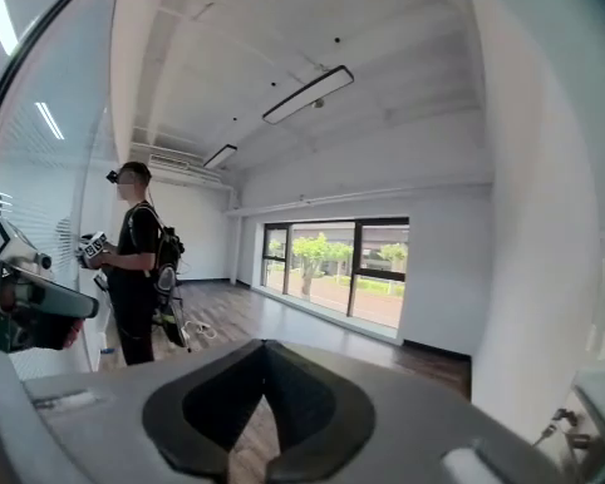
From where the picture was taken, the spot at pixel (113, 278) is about 0.72 m away.
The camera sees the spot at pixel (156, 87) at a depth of 1.82 m.
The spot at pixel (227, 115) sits 2.75 m from the camera.
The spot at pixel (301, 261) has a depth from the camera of 4.11 m.
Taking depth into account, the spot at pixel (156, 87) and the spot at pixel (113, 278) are 3.00 m apart.
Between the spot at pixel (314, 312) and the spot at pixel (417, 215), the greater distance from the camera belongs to the spot at pixel (314, 312).
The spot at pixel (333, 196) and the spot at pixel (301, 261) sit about 1.67 m from each other.
